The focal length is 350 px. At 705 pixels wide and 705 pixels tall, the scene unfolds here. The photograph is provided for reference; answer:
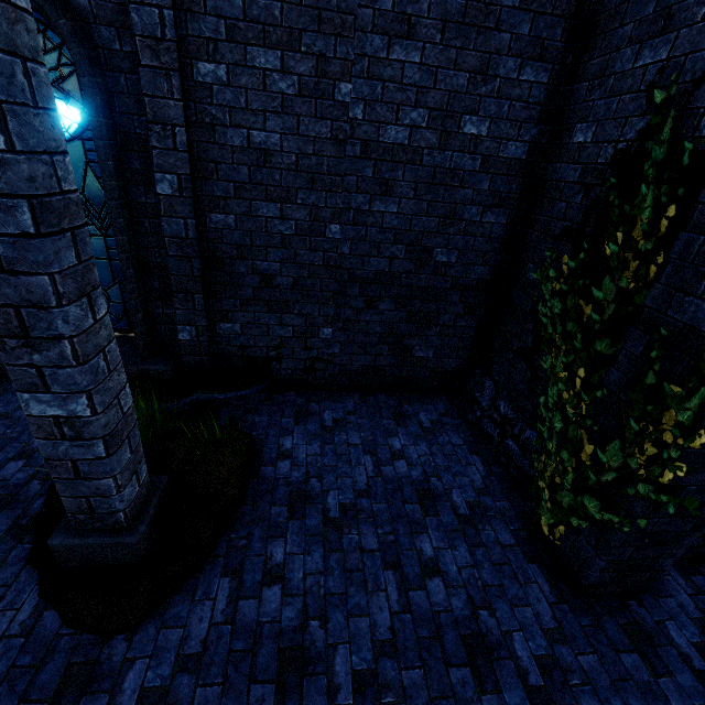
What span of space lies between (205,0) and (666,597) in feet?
24.3

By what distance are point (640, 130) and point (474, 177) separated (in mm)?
1718

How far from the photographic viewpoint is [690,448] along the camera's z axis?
2432mm

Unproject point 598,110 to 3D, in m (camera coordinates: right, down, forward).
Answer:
(2.53, -2.49, 3.63)

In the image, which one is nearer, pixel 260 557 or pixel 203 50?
pixel 260 557

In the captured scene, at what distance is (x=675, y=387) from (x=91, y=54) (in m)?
5.93

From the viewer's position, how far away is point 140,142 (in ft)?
13.1

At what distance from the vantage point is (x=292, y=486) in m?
4.12

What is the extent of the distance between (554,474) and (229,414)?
4.13 m

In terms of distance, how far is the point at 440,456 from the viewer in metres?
4.80

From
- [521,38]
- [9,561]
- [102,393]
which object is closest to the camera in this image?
[102,393]

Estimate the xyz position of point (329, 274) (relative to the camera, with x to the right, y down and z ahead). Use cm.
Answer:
(-32, -109, 494)

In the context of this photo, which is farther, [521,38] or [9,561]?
[521,38]

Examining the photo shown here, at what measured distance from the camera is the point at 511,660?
9.36 ft

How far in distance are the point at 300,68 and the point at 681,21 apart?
11.1 ft

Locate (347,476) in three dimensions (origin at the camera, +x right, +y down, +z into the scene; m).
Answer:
(-0.06, 1.53, 4.34)

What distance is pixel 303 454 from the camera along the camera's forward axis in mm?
4586

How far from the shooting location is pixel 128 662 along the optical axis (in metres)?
2.60

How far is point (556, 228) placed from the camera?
4168 millimetres

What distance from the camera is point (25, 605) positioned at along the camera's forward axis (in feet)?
9.34

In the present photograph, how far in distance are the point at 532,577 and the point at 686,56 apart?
4.68m

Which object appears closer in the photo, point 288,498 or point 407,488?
point 288,498

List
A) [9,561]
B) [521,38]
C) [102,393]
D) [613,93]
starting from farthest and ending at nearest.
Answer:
[521,38], [613,93], [9,561], [102,393]
